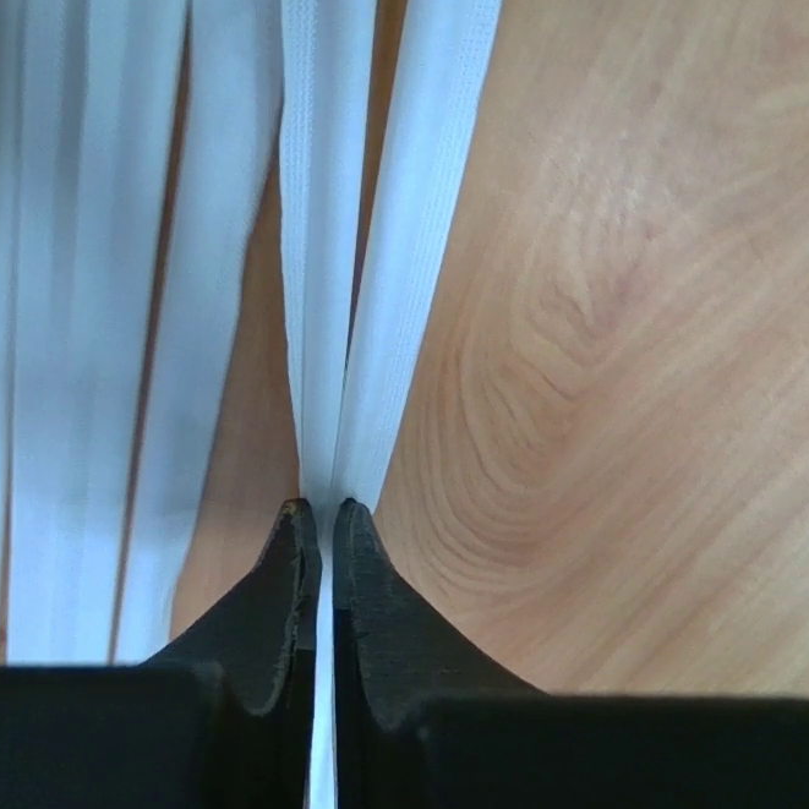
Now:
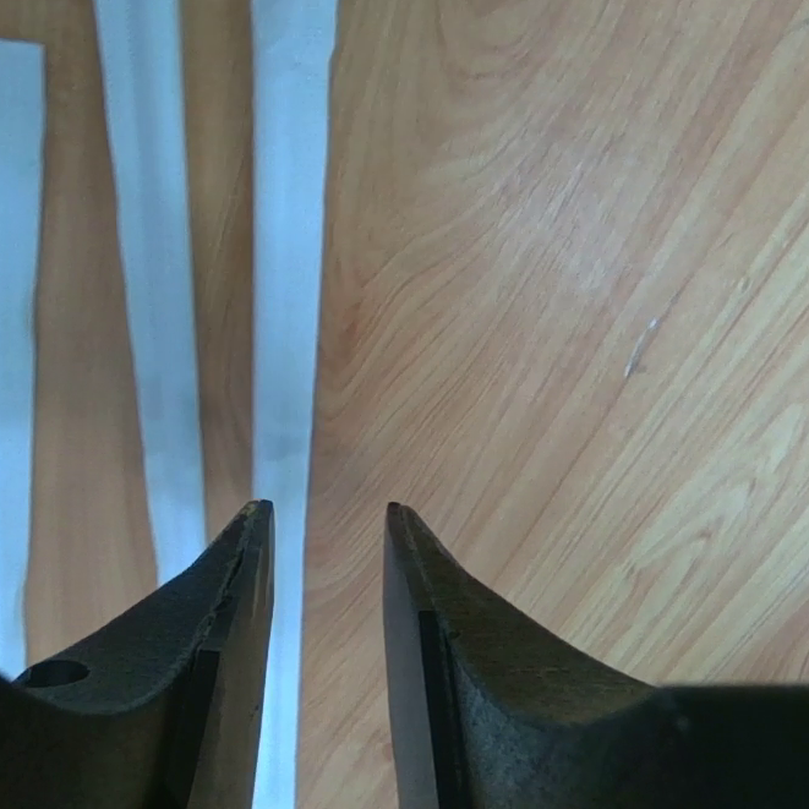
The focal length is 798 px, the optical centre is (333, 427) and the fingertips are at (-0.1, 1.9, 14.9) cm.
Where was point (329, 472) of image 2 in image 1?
[558, 459]
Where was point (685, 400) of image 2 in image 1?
out of view
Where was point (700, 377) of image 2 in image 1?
out of view
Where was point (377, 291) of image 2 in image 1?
[663, 250]
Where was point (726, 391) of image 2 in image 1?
out of view
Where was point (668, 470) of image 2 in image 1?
out of view
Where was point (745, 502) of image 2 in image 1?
out of view
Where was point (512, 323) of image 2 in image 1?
out of view
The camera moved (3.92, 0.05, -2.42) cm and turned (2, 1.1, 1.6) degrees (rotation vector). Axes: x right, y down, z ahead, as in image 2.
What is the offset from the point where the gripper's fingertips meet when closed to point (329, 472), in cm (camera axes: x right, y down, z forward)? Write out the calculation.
Same point in image 1: (558, 459)
Lens distortion: small
Corrected for the turn = (558, 459) rotated by (-2, -1.1, -1.6) degrees = (543, 481)
Parallax in x = 543 - 329 = 214 px
Pixels from centre = 543 - 333 = 210 px
Depth = (focal length * move right - pixels from centre * move ahead) / parallax = (798 * 3.92 - 210 * (-2.42)) / 214 = (3128.16 - (-508.2)) / 214 = 3636.36 / 214 = 17.0 cm
Right of the camera = (x - centre x) * depth / focal length = (329 - 333) * 17.0 / 798 = -0.1 cm
Down from the camera = (y - centre y) * depth / focal length = (472 - 427) * 17.0 / 798 = 1.0 cm
Offset = (right, down, depth) - fingertips = (-0.1, 1.0, 17.0) - (-0.1, 1.9, 14.9) = (0.0, -0.9, 2.1) cm
Between the fingers? no
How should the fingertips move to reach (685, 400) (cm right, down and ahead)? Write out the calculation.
Same point in image 1: out of view, so can't triangulate
Depth ≈ 15.7 cm
Right of the camera = (x - centre x) * depth / focal length = (685 - 333) * 15.7 / 798 = 6.9 cm
Down from the camera = (y - centre y) * depth / focal length = (400 - 427) * 15.7 / 798 = -0.5 cm
Offset = (right, down, depth) - fingertips = (6.9, -0.5, 15.7) - (-0.1, 1.9, 14.9) = (7.0, -2.4, 0.8) cm
Between the fingers? no
